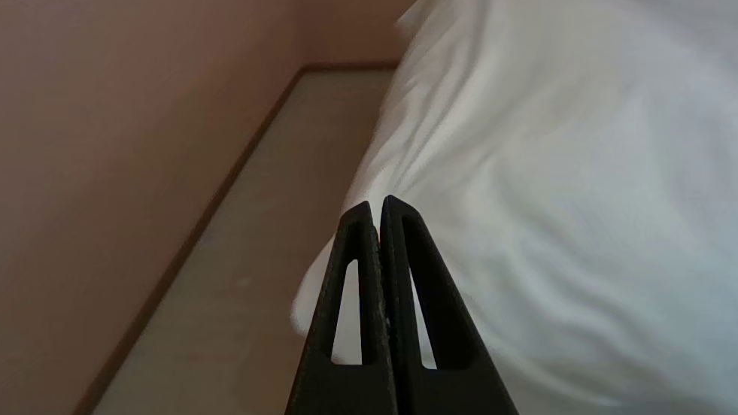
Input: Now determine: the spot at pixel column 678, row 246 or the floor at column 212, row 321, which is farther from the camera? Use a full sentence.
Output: Of the two, the spot at pixel column 678, row 246 and the floor at column 212, row 321, the farther is the floor at column 212, row 321.
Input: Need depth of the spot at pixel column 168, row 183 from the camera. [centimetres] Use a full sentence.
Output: The range from the camera to the spot at pixel column 168, row 183 is 132.9 centimetres.
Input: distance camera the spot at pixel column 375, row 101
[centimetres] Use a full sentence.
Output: Along the camera's viewing axis, the spot at pixel column 375, row 101 is 228.8 centimetres out.
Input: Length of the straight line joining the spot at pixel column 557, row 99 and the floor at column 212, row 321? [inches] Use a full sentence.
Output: The distance from the spot at pixel column 557, row 99 to the floor at column 212, row 321 is 37.3 inches.
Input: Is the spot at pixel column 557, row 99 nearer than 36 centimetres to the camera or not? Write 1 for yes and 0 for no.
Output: 0
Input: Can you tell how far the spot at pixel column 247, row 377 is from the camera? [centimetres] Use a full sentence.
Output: The camera sees the spot at pixel column 247, row 377 at a depth of 106.1 centimetres.
